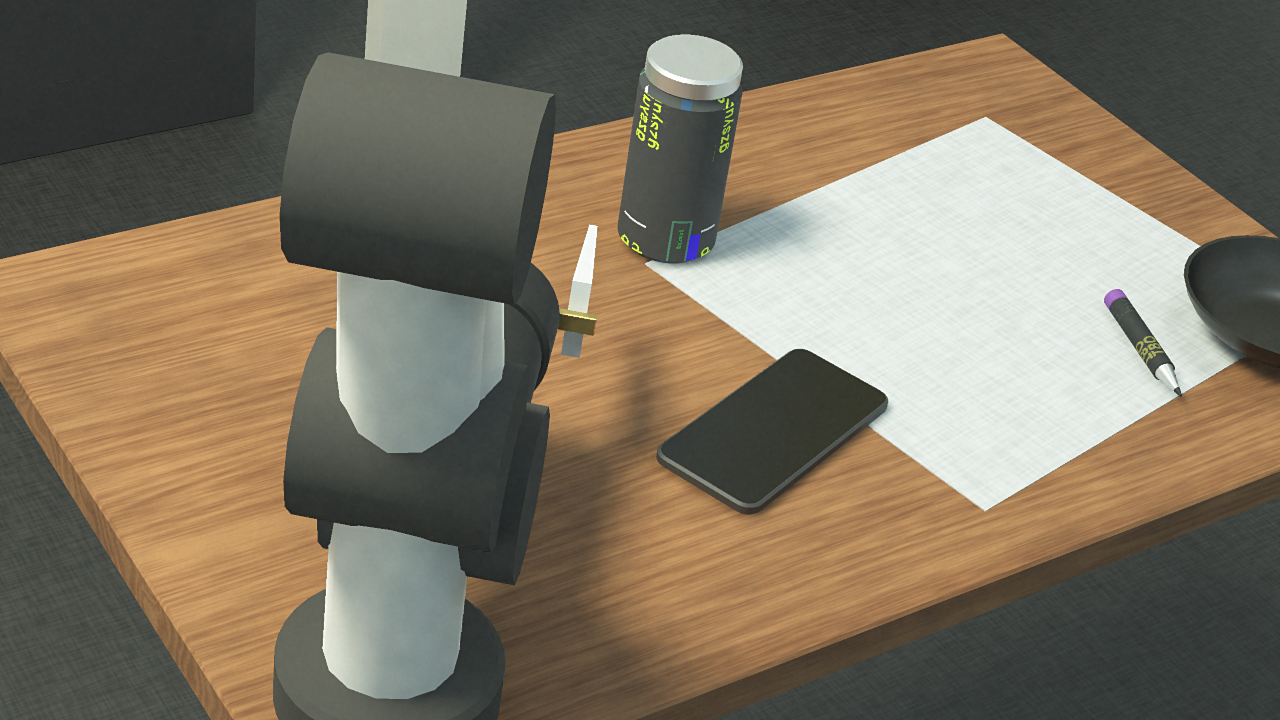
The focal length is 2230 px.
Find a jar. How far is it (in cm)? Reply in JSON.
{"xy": [680, 148], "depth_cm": 143.0}
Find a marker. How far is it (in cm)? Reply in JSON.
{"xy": [1142, 339], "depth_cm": 146.9}
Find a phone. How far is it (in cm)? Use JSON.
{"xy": [772, 430], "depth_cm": 135.0}
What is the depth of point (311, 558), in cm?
122.3
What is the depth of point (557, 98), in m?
3.11
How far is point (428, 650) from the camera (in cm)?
108.8
